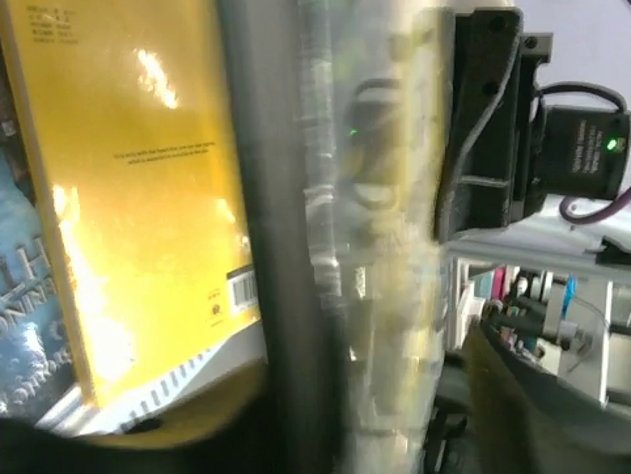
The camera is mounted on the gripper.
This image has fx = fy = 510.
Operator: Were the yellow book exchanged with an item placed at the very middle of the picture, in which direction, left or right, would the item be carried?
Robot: Left
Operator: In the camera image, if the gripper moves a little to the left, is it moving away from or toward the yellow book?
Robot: Toward
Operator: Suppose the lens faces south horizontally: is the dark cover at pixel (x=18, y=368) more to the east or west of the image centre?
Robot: East
